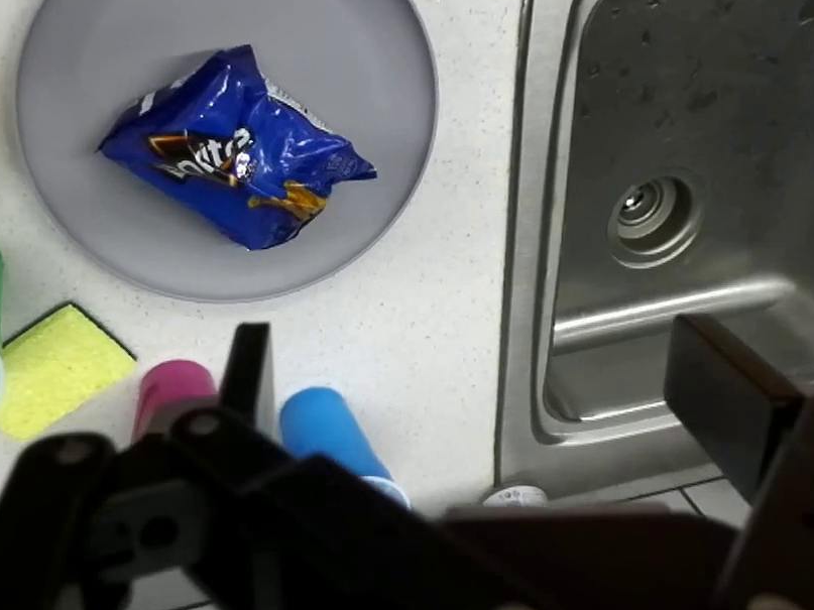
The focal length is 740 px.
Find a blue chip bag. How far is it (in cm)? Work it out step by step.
Pixel: (246, 151)
Edge pixels: (188, 209), (292, 100)
Span in pixels = sqrt((292 - 188)^2 + (209 - 100)^2) = 151 px
Real span ≈ 9.3 cm
Distance = focal length * real span / span in pixels = 740 * 9.3 / 151 = 45.6 cm
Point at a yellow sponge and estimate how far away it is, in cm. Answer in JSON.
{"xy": [59, 375], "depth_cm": 52.8}
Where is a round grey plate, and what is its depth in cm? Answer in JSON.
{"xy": [355, 31], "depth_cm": 46.1}
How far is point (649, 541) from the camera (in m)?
0.089
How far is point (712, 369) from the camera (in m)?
0.140
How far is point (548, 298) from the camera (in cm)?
61.7
